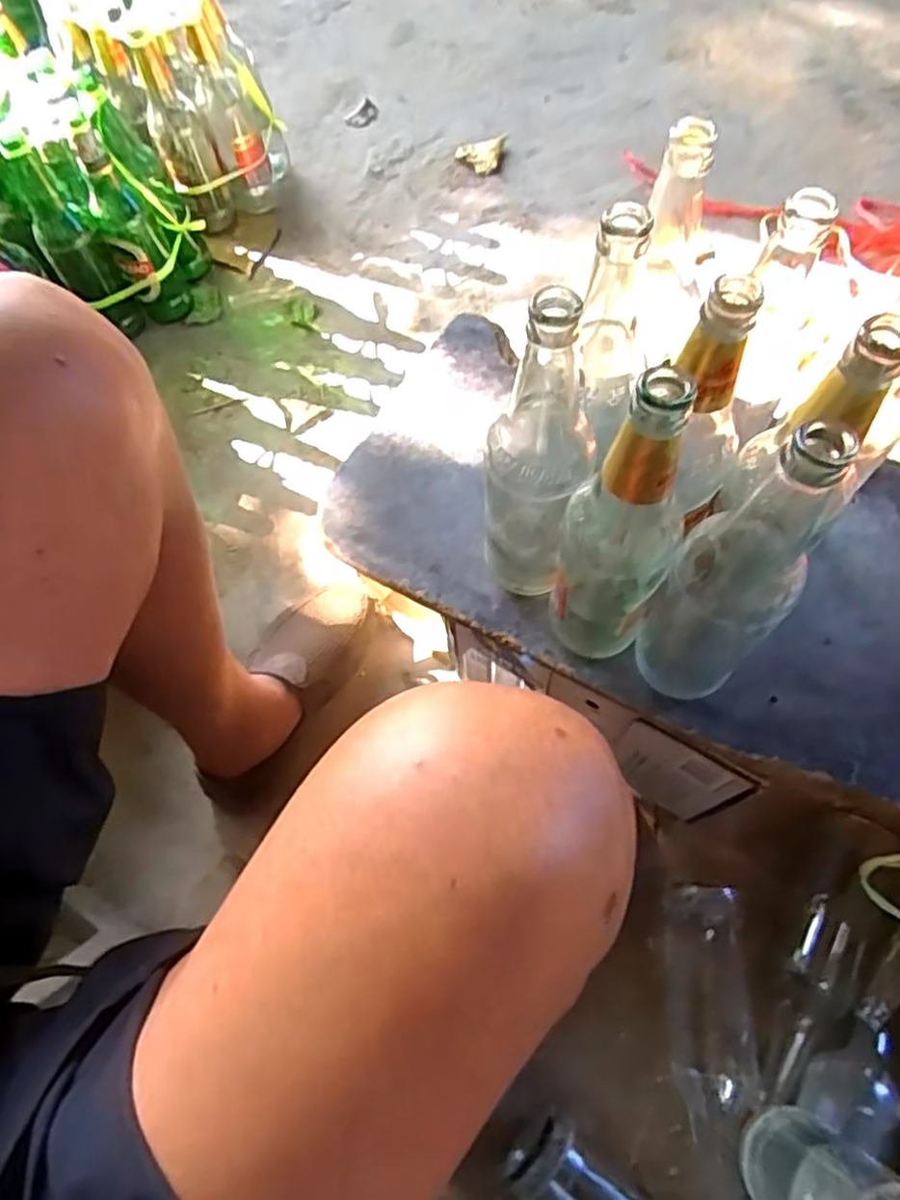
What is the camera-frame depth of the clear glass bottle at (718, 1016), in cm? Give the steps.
Opposite edges: (699, 885), (726, 1147)
Actual span parallel to the image plane ≈ 22.9 cm
Span in pixels = √((726 - 699)² + (1147 - 885)²) = 263 px
Focal length ≈ 710 px
Depth = focal length × actual span / span in pixels = 710 × 22.9 / 263 = 61.8 cm
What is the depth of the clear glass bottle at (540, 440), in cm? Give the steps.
Opposite edges: (581, 299), (493, 579)
Actual span parallel to the image plane ≈ 18.4 cm
Span in pixels = √((581 - 493)² + (579 - 299)²) = 294 px
Depth = focal length × actual span / span in pixels = 710 × 18.4 / 294 = 44.4 cm
